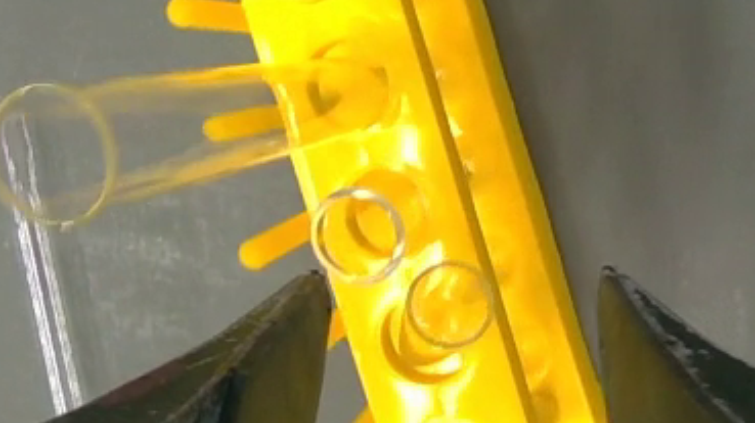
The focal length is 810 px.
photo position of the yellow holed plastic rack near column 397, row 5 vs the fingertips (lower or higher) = higher
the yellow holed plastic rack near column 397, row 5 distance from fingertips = 2.8 inches
